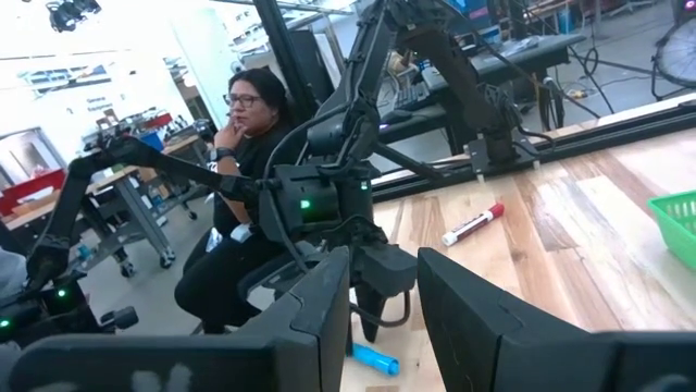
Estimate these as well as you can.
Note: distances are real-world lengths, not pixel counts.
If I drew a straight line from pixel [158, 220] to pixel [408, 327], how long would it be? About 4.19 metres apart.
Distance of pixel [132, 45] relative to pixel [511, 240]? About 5.02 metres.
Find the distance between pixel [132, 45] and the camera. Maybe 4.19 metres.
